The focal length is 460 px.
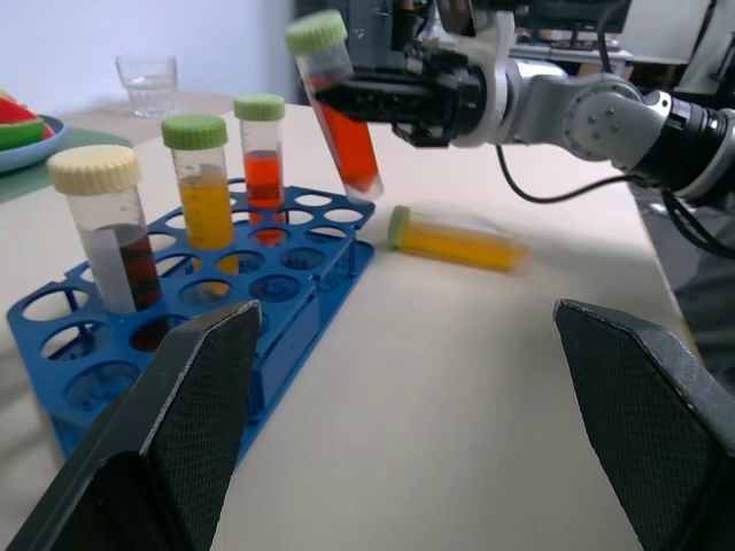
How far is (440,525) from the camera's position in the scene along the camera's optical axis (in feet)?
0.61

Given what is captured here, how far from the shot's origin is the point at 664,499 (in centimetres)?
6.4

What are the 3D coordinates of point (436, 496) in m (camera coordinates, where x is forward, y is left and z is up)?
(0.198, -0.030, -0.097)

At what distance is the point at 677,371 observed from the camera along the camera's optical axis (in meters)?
0.07

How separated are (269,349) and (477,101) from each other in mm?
221

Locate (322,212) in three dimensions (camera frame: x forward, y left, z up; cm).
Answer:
(33.7, 3.5, 4.9)

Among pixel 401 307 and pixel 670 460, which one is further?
pixel 401 307

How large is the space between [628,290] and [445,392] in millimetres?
192

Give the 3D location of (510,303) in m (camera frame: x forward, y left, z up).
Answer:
(0.327, -0.102, -0.019)

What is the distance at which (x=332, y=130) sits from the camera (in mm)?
295

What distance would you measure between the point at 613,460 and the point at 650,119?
32.2cm

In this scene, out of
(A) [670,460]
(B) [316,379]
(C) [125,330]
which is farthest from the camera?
(B) [316,379]

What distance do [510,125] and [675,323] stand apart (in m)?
0.19

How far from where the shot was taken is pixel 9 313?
0.22 m

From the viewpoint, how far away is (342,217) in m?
0.39

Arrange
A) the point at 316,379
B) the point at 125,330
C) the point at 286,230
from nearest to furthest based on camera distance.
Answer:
the point at 125,330, the point at 316,379, the point at 286,230

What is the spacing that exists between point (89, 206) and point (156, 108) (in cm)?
61.6

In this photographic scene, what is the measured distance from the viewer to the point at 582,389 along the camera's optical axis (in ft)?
0.29

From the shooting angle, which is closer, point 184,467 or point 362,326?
point 184,467

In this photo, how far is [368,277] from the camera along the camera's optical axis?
0.35m

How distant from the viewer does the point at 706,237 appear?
0.35 metres

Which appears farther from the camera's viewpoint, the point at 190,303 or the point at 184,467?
the point at 190,303

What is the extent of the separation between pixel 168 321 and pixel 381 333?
128 mm
